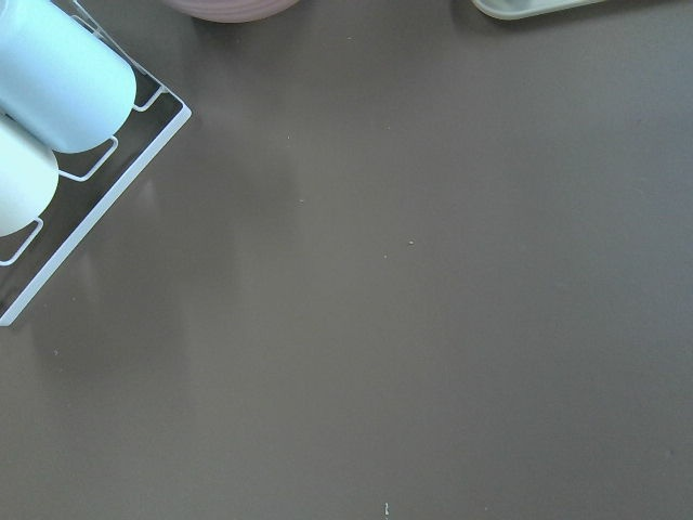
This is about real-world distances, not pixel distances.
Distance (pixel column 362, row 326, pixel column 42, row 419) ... 253 millimeters.
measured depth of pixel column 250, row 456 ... 367 millimeters.
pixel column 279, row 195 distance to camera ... 392 millimeters.
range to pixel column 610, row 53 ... 388 millimeters.
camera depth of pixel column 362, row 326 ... 374 millimeters.
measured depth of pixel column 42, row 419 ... 381 millimeters.
